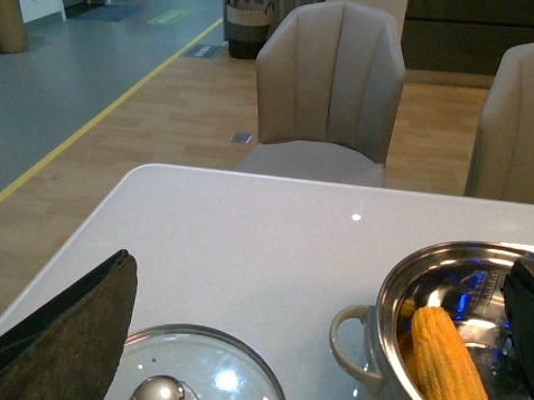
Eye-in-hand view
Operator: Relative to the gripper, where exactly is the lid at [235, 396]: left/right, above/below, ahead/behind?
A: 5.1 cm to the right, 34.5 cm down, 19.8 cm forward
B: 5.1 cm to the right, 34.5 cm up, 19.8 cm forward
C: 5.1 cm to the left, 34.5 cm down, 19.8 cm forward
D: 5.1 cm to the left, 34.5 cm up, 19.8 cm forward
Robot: C
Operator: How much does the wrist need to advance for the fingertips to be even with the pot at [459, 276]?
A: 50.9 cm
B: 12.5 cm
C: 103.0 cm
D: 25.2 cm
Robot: D
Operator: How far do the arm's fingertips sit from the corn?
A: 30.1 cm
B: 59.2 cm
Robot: A
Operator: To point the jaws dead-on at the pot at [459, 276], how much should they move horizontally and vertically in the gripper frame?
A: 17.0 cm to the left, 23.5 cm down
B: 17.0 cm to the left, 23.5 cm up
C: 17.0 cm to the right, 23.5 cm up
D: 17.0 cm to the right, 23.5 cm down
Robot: D
